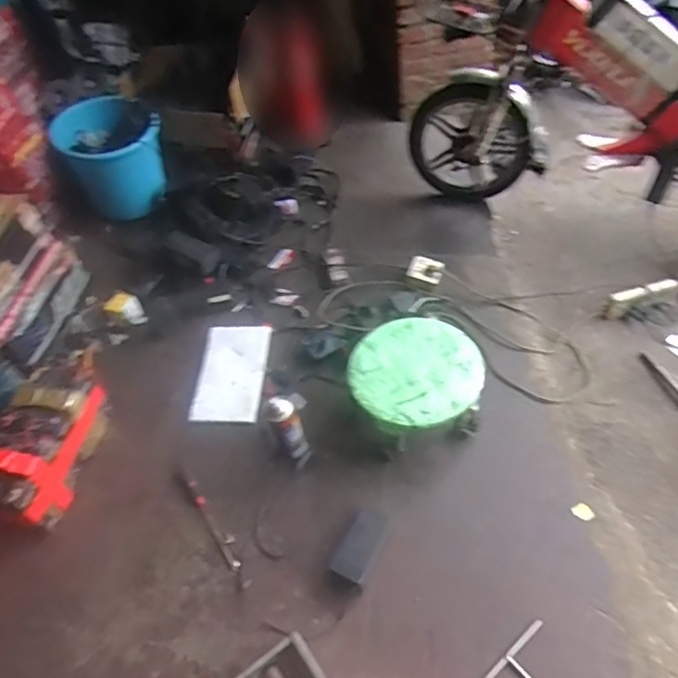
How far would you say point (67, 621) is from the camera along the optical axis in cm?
127.5

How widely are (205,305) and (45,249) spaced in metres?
0.468

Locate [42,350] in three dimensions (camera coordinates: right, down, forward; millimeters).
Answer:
(-841, 33, 1672)

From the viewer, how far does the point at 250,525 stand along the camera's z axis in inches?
53.69

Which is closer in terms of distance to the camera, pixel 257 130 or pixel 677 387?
pixel 677 387

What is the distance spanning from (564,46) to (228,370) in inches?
49.80

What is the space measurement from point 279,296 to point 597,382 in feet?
2.966

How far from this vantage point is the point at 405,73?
211.4cm

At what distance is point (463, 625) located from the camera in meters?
1.181

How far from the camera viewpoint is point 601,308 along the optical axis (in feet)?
5.450

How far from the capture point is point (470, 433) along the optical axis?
1.417 meters

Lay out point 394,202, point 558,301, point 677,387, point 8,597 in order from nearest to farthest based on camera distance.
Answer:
point 8,597 → point 677,387 → point 558,301 → point 394,202

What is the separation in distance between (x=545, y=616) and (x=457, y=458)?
14.48 inches

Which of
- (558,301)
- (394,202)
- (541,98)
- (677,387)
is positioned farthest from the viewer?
(541,98)

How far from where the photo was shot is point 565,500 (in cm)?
129.9

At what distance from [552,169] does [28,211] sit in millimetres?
1741

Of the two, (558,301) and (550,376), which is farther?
(558,301)

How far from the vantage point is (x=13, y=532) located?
1.345 m

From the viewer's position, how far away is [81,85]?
196.7 centimetres

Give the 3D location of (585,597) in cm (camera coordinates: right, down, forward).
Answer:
(49.6, 52.0, 118.5)

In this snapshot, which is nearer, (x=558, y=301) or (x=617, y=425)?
(x=617, y=425)

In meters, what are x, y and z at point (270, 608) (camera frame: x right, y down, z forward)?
(-0.144, 0.571, 1.253)

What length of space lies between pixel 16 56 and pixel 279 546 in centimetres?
172.9
